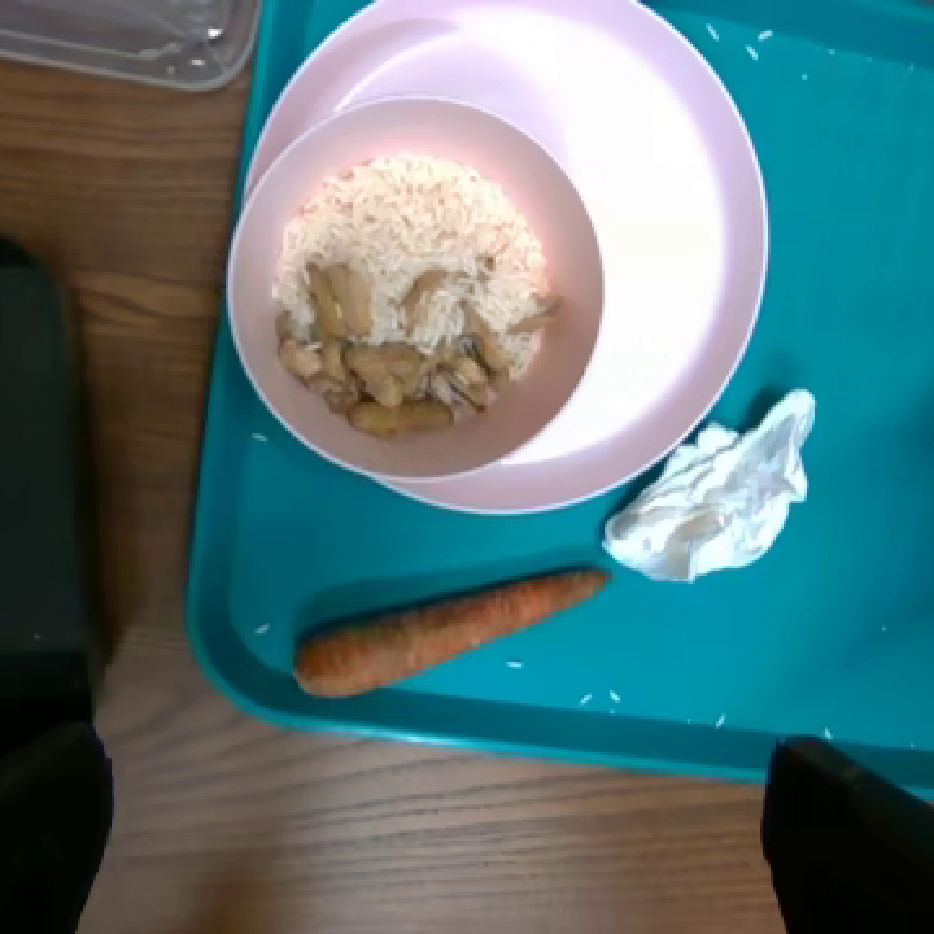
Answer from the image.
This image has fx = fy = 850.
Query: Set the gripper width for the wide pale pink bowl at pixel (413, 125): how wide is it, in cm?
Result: 12.0 centimeters
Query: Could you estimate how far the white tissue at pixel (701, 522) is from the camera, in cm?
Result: 32.0 centimeters
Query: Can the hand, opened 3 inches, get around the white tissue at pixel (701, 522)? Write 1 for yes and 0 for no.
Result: 1
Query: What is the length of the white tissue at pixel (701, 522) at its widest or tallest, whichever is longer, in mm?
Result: 91 millimeters
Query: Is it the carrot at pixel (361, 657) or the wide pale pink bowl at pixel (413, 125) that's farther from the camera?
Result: the carrot
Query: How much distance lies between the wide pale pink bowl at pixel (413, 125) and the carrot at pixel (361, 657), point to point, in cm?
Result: 18.9 centimeters
